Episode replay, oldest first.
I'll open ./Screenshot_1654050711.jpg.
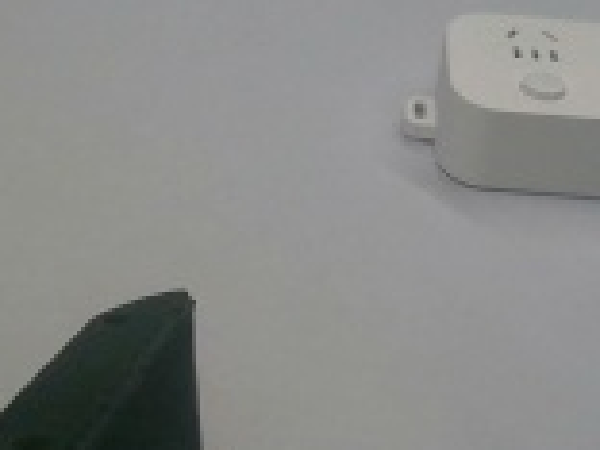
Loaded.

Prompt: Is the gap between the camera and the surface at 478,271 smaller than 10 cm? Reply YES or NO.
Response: NO

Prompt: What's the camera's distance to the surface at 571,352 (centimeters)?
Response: 22.3 cm

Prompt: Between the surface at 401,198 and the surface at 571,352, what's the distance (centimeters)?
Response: 7.8 cm

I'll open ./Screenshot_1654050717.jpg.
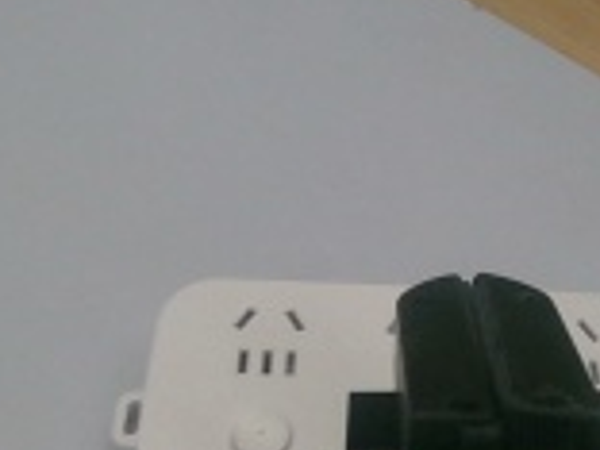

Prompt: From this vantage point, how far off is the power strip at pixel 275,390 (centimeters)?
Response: 21.7 cm

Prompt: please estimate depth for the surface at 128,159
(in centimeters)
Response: 32.1 cm

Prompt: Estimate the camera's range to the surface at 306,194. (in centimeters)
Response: 31.1 cm

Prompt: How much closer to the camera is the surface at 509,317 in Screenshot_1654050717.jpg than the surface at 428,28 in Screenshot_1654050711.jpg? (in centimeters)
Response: 27.5 cm

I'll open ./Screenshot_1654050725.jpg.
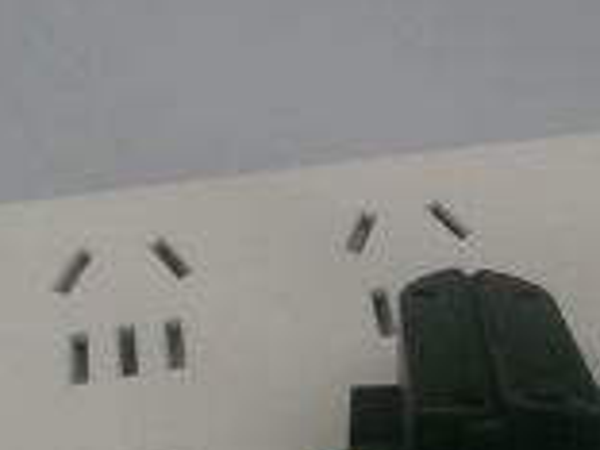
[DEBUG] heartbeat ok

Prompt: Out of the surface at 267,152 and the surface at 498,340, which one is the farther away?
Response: the surface at 267,152

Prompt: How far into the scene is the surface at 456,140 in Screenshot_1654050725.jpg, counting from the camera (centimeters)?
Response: 18.0 cm

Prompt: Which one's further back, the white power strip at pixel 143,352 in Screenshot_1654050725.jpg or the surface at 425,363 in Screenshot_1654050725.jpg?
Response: the white power strip at pixel 143,352 in Screenshot_1654050725.jpg

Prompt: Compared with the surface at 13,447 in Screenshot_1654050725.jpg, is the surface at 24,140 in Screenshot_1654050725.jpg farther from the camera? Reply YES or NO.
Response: YES

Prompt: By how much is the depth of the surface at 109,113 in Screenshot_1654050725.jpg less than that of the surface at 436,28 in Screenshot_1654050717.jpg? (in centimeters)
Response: 19.7 cm

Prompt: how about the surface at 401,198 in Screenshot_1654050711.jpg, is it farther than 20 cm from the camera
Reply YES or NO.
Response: YES

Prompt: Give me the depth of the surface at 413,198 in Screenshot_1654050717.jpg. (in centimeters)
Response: 31.0 cm

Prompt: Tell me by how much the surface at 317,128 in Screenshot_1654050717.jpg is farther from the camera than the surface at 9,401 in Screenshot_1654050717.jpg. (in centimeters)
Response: 8.4 cm

